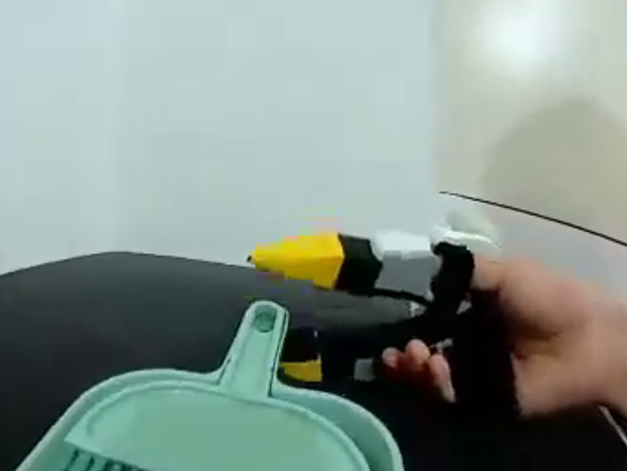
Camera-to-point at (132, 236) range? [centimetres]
62.5cm
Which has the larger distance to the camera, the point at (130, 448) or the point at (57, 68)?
the point at (57, 68)
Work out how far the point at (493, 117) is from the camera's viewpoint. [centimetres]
48.0cm
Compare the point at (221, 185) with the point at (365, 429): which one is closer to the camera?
the point at (365, 429)
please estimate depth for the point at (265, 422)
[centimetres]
13.3cm
